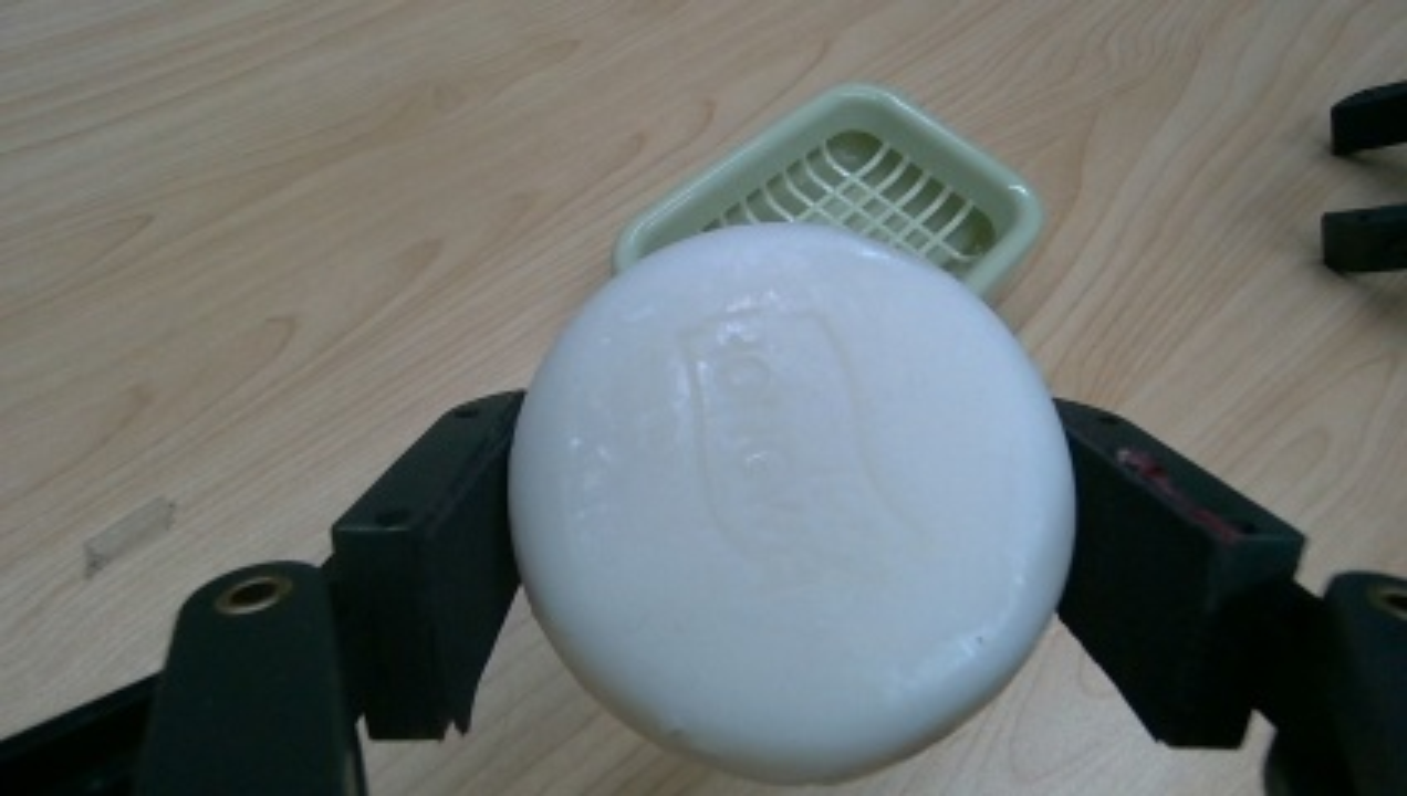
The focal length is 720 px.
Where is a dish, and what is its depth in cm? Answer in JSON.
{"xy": [864, 177], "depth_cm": 24.3}
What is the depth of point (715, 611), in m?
0.071
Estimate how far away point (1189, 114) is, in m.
0.296
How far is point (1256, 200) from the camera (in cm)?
27.5
